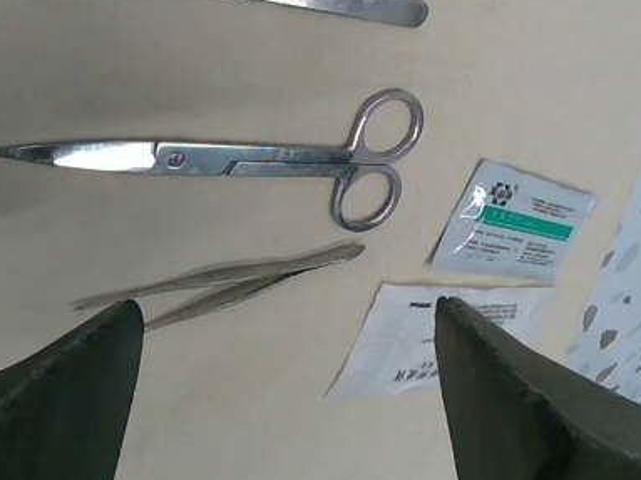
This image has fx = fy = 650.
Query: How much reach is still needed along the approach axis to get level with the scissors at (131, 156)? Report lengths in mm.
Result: approximately 46 mm
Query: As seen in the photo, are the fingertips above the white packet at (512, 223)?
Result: no
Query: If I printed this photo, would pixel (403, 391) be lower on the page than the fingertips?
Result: yes
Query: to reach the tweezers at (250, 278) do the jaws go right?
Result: no
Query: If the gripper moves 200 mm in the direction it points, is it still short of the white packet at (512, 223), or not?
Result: no
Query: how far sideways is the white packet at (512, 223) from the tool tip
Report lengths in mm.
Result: right 90 mm
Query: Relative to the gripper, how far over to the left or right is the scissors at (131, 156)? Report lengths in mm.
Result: left 44 mm
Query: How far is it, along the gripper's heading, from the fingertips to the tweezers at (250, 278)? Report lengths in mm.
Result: approximately 46 mm
